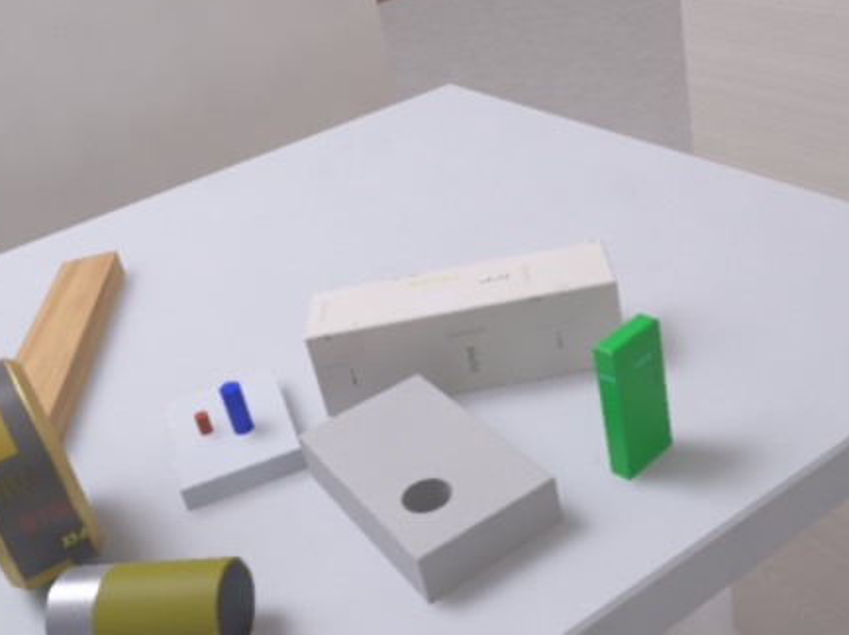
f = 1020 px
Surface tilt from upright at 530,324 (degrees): 0
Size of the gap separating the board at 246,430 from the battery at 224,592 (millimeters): 54
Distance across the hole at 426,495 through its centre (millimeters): 19
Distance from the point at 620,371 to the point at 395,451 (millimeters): 94
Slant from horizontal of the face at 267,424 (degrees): 0
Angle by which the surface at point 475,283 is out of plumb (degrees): 90
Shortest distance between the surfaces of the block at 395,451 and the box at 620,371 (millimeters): 30
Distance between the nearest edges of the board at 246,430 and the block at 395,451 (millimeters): 5
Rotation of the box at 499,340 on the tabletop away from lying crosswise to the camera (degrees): 1
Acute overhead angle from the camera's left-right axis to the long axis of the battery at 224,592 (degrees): 8
